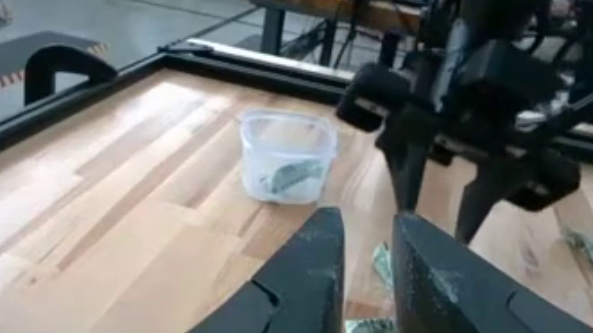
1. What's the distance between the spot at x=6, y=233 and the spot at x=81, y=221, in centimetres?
Just about 5.0 cm.
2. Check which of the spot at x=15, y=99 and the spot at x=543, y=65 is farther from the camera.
The spot at x=15, y=99.
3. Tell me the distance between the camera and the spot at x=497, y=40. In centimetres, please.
Estimated at 39.6 cm.
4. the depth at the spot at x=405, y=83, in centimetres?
It's 42.2 cm away.
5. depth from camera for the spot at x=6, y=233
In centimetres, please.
Somewhere near 41.0 cm.
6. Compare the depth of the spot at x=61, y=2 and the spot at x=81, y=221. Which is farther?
It would be the spot at x=61, y=2.
